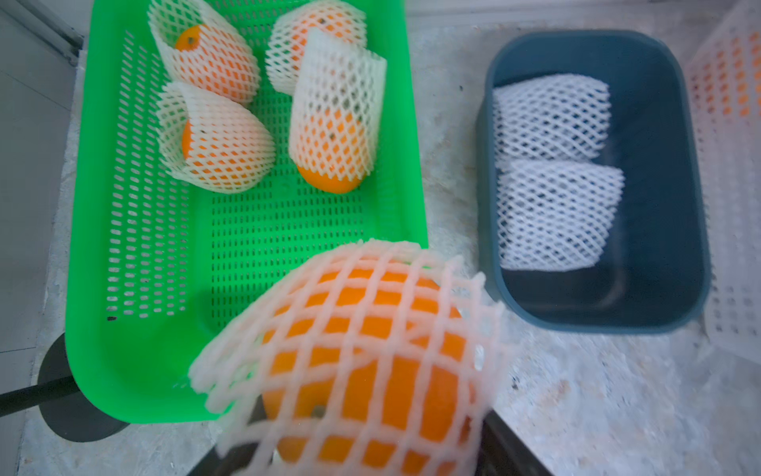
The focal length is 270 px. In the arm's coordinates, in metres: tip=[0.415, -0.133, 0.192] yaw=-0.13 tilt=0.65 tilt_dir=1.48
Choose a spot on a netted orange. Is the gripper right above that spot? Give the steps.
Netted orange: pixel (370, 350)
Where the gripper would land: (372, 397)
Error right in the picture: about 0.001 m
Error up in the picture: about 0.019 m
Picture right, in the arm's axes = (cos(yaw), sin(yaw)) = (cos(-0.13), sin(-0.13)) = (0.992, -0.130)
Picture up, in the arm's axes = (-sin(yaw), cos(yaw)) = (0.130, 0.992)
Move = error right * picture right + error up * picture up = 0.001 * (0.992, -0.130) + 0.019 * (0.130, 0.992) = (0.003, 0.019) m
New position = tip + move = (0.415, -0.133) + (0.003, 0.019) = (0.418, -0.114) m
Distance to move = sqrt(0.003^2 + 0.019^2) = 0.019 m
Lined up (within 0.02 m)? 0.019 < 0.02, so yes
